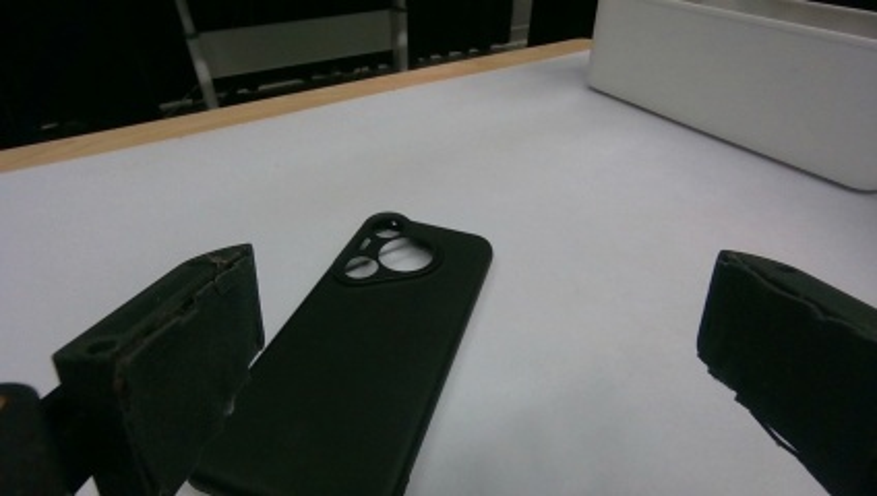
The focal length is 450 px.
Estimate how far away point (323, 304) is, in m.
0.211
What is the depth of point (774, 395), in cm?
7.2
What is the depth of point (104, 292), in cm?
22.8
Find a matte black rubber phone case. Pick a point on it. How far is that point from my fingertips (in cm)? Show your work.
Where the fingertips would meet: at (476, 278), depth ~ 11.4 cm
Matte black rubber phone case: at (327, 424), depth ~ 16.5 cm
Forward = object depth - fingertip depth = 16.5 - 11.4 = 5.1 cm
Right of the fingertips ~ -5.0 cm
Down from the fingertips ~ 5.7 cm
Straight-line distance = sqrt(forward**2 + right**2 + down**2) = sqrt(5.1**2 + (-5.0)**2 + 5.7**2) = 9.1 cm
